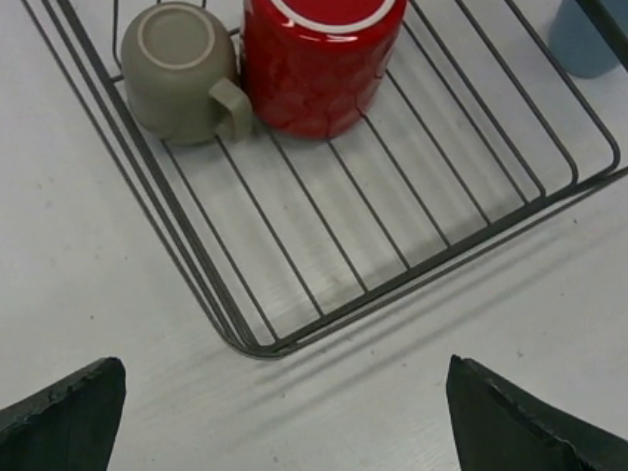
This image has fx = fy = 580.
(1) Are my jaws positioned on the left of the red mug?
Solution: Yes
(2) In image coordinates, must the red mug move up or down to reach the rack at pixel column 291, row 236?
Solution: Down
